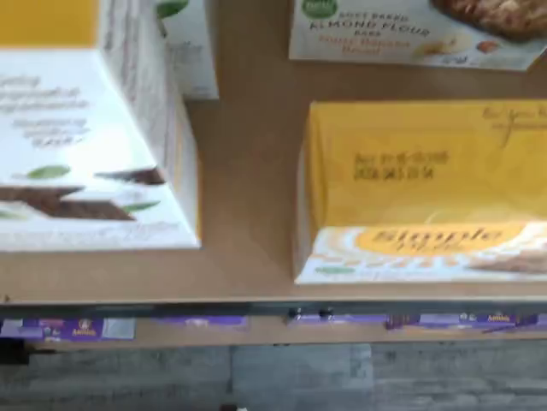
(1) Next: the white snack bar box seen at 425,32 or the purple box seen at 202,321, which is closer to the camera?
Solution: white snack bar box
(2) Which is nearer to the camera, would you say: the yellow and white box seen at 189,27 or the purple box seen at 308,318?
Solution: yellow and white box
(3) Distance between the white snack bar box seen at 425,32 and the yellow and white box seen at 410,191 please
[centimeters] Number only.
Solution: 16.5
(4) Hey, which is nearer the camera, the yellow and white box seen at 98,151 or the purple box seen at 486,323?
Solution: yellow and white box
